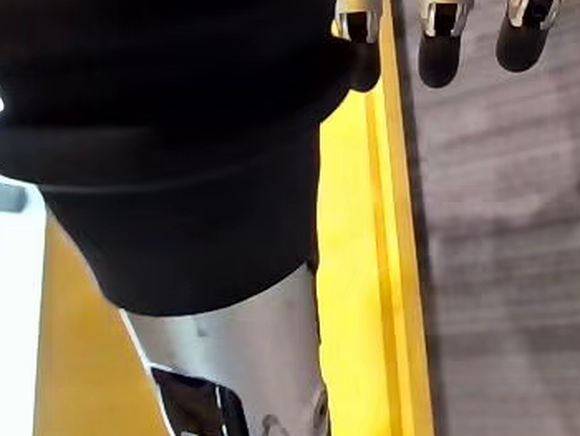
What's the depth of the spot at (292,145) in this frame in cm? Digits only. 5.5
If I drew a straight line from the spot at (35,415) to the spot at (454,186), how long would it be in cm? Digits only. 55.7
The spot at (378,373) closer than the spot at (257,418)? no
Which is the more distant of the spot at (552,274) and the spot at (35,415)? spot at (35,415)
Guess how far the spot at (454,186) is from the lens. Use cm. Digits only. 61.2
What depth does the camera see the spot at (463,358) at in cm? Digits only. 57.5
